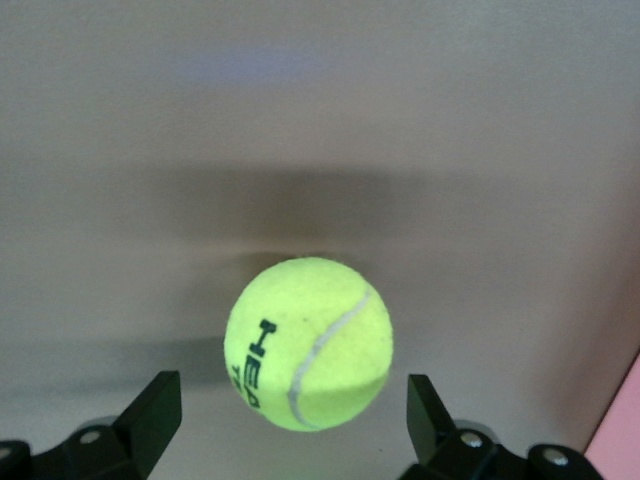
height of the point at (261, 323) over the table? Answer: ~4.6cm
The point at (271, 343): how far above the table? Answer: ~5.2cm
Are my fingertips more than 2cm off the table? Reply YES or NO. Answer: YES
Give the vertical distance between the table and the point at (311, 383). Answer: ~6.1cm
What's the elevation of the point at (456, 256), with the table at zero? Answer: ~0.0cm
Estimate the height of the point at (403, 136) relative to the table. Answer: ~0.0cm
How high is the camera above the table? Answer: ~15.4cm
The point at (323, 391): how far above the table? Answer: ~6.2cm
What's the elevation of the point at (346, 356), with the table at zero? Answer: ~5.9cm
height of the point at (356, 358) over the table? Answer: ~5.8cm
